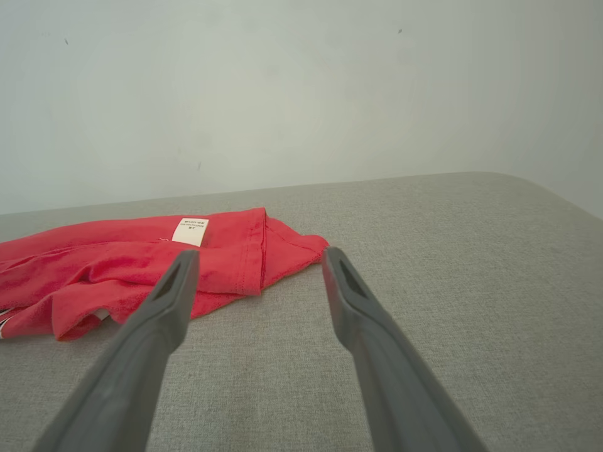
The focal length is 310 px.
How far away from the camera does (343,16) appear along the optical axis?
0.496 m

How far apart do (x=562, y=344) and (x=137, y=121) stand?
2.109 feet

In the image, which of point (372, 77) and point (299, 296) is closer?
point (299, 296)

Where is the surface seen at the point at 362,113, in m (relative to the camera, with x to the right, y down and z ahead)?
(0.110, -0.203, 0.573)

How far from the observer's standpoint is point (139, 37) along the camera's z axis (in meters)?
0.484

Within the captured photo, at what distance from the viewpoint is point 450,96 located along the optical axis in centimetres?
56.9

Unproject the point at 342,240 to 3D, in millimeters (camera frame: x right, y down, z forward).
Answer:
(39, 15, 312)

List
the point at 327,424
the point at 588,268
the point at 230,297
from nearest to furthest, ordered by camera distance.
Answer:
the point at 327,424
the point at 230,297
the point at 588,268

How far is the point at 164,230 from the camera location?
0.881ft

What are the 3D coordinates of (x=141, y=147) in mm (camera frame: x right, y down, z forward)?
(-311, -153, 570)

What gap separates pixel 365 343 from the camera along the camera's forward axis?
0.239 feet

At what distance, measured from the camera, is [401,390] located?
62 millimetres

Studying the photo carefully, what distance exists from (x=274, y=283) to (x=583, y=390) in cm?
20.4

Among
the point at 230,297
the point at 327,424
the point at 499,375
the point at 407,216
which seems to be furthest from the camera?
the point at 407,216

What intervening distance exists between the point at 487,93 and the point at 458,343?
1.721 ft

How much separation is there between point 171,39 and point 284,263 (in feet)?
1.512

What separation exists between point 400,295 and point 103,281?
0.749 feet

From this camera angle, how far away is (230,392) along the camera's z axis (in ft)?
0.606

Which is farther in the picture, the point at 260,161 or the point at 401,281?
the point at 260,161

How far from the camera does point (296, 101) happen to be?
0.553 m

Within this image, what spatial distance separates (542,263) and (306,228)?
0.693 ft

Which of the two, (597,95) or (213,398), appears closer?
(213,398)

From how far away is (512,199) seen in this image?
0.399 metres
